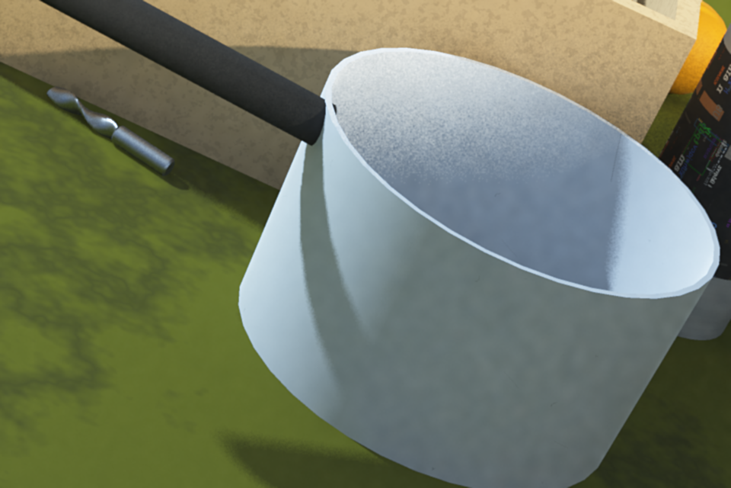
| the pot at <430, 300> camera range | 109 centimeters |
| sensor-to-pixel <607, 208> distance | 126 centimeters |
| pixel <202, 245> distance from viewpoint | 123 centimeters |
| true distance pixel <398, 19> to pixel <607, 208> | 14 centimeters |
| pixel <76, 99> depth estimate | 128 centimeters |
